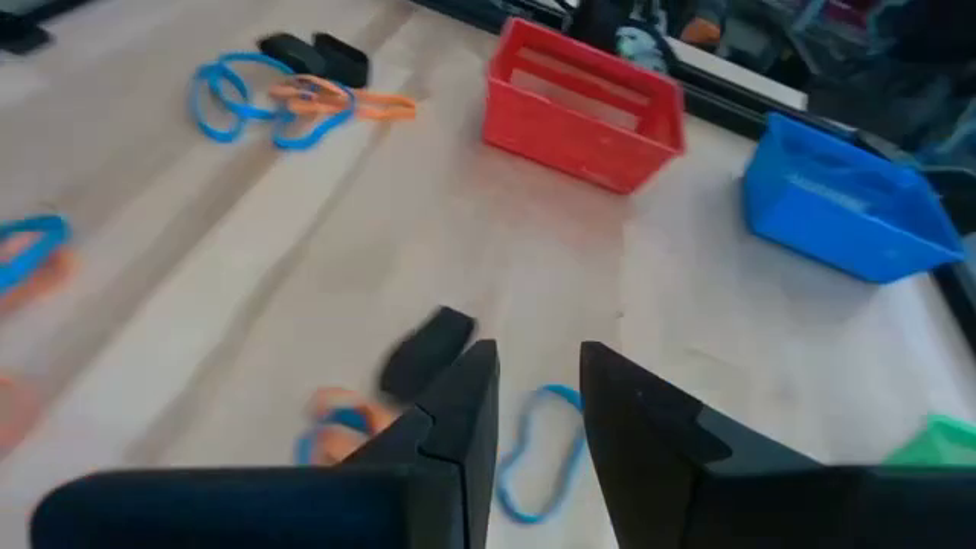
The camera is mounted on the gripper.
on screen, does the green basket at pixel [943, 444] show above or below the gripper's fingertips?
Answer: Below.
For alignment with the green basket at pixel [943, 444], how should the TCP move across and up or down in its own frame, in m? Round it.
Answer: Right by 0.22 m / down by 0.11 m.
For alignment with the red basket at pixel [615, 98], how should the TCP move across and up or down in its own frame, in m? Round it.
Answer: Right by 0.10 m / up by 0.05 m.
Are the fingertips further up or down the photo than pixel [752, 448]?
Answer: Up.
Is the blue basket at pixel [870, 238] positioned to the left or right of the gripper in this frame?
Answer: Right.
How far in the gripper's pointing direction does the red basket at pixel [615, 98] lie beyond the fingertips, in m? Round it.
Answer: 0.37 m.
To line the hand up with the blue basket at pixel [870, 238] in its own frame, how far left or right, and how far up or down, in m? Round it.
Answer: Right by 0.28 m / down by 0.05 m.
